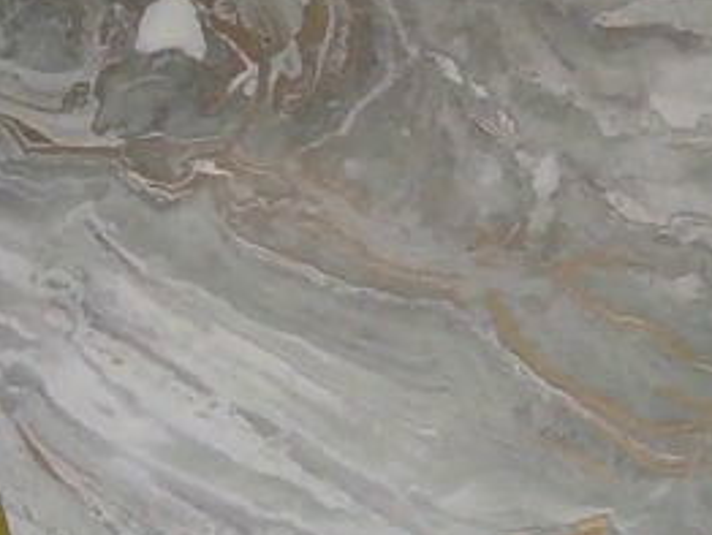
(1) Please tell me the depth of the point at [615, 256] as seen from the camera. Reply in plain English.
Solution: Its depth is about 0.206 m.
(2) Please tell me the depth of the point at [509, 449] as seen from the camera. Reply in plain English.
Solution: Its depth is about 0.220 m.
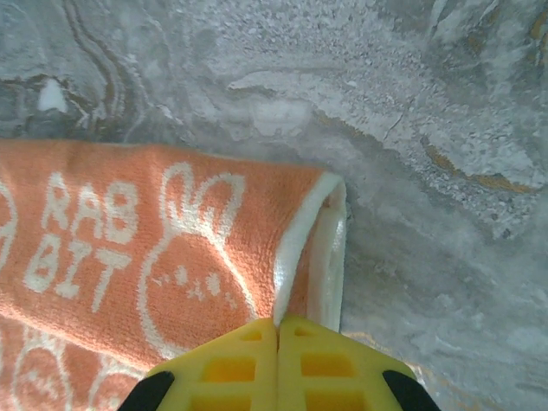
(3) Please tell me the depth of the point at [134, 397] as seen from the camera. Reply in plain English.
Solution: Its depth is about 0.057 m.
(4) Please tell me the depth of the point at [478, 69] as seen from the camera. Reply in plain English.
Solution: Its depth is about 0.112 m.
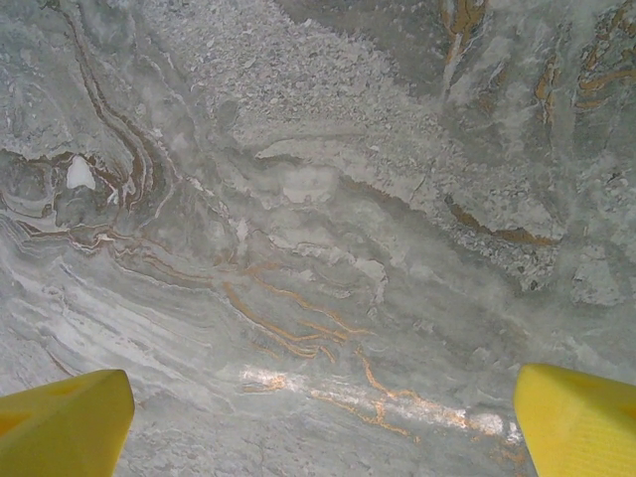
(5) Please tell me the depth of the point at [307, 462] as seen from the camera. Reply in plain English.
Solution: Its depth is about 0.171 m.
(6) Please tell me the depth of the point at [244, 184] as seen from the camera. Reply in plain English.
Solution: Its depth is about 0.171 m.
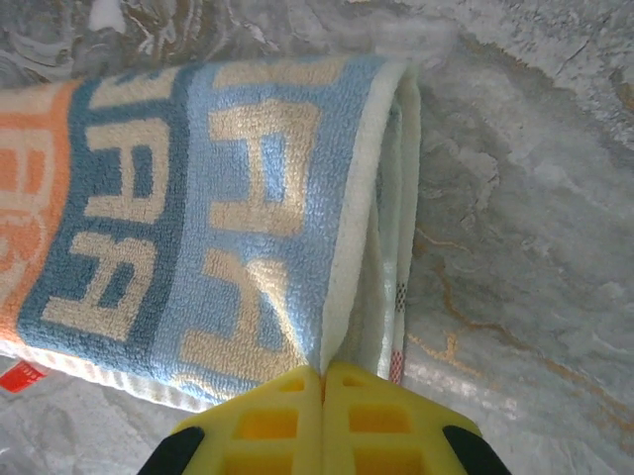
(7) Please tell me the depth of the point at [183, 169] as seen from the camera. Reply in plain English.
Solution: Its depth is about 0.128 m.
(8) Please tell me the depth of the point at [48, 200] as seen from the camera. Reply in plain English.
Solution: Its depth is about 0.154 m.
